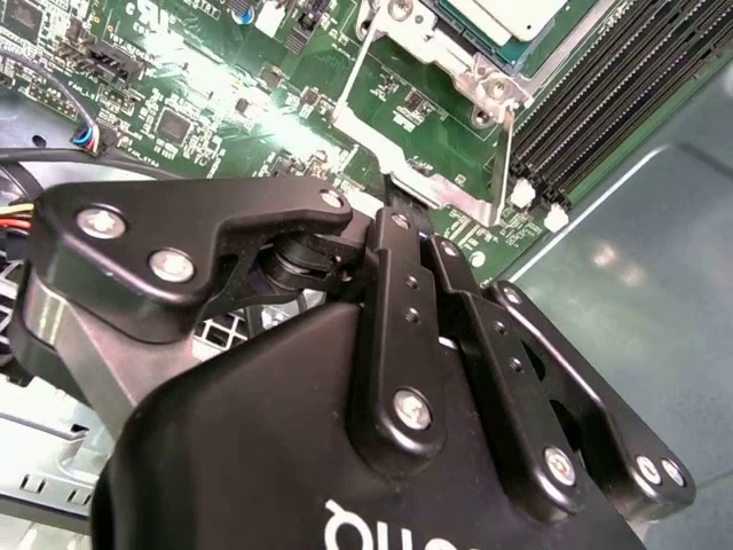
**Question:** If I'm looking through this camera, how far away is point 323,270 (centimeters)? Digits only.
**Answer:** 12.1

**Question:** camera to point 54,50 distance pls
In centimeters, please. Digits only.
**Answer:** 16.6

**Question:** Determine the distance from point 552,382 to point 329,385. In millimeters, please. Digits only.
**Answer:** 63

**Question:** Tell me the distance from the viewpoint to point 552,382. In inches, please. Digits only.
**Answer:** 4.3

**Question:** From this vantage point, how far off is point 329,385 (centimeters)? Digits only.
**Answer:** 7.4

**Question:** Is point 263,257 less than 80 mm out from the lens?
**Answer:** no

